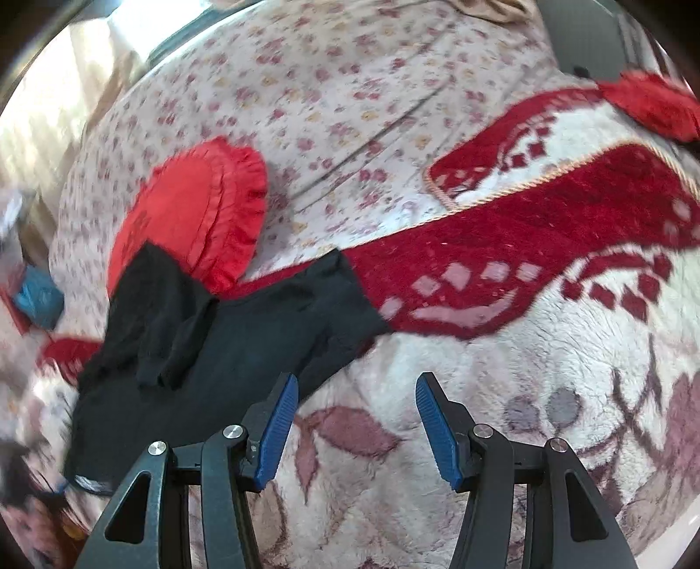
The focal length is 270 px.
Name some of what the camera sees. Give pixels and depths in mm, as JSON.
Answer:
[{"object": "pants", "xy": [228, 333], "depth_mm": 234}, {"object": "floral bedsheet", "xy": [328, 110], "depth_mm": 392}, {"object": "blanket", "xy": [525, 416], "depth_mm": 119}, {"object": "red heart-shaped cushion", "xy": [197, 219], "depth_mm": 331}]

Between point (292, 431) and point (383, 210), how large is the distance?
344 mm

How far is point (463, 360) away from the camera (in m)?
0.151

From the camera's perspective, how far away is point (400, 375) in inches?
6.40

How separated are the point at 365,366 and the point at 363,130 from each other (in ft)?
1.327

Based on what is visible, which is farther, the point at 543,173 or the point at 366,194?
the point at 366,194

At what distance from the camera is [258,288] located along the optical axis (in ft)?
0.934

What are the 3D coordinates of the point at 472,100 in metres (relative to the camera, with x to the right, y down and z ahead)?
(0.224, -0.389, 0.349)

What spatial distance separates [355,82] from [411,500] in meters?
0.603

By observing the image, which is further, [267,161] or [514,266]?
[267,161]

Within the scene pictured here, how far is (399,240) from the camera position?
0.250 meters

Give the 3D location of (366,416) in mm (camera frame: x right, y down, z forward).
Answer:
(9, 65, 156)

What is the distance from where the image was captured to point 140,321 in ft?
0.938

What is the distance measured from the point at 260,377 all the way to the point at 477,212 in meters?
0.239

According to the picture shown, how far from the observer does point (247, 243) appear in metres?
0.360

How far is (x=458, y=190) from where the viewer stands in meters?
0.324

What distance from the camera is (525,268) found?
17.0cm

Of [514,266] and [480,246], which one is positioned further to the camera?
[480,246]
